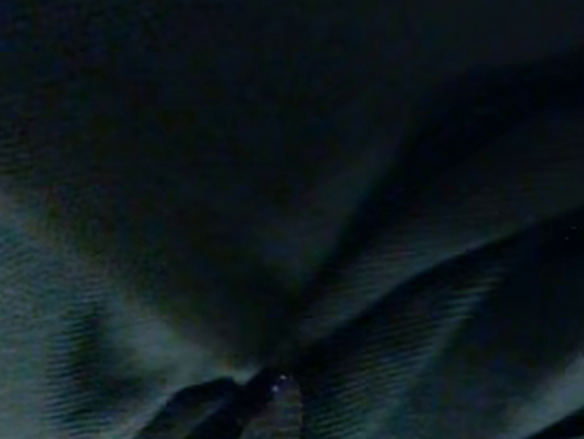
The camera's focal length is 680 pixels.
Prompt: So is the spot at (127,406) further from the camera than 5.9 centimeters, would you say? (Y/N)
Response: Y

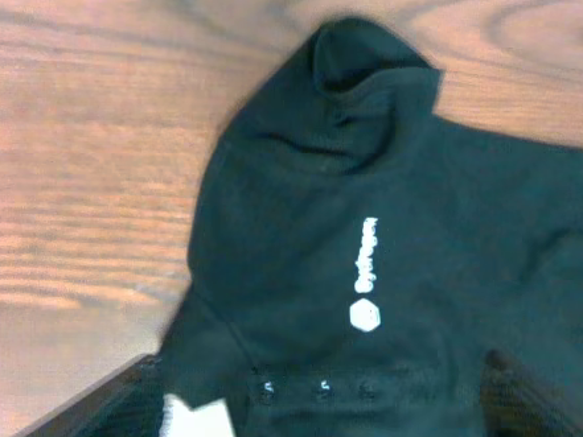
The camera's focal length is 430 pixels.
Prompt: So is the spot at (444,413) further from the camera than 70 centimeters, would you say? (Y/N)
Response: N

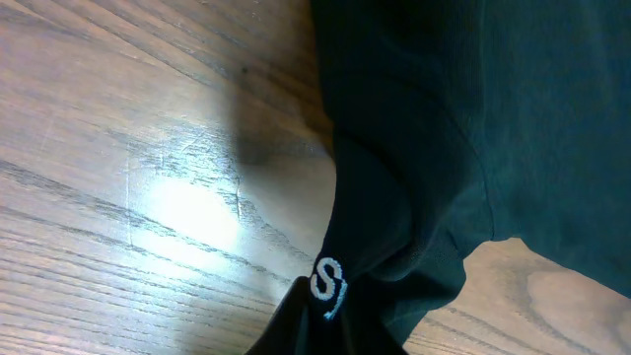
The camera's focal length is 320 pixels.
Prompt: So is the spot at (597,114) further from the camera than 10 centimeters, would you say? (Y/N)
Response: Y

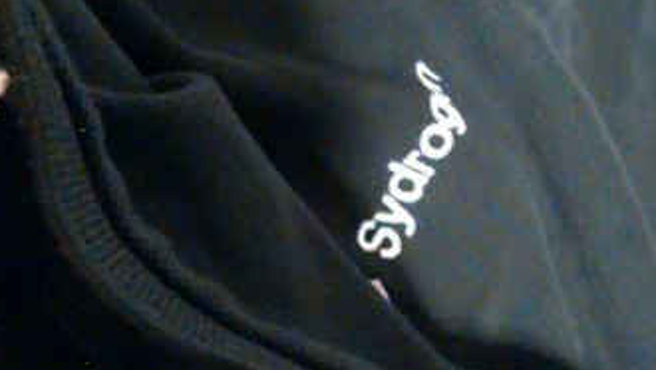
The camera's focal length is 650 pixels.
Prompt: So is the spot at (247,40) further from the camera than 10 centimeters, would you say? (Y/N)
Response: Y

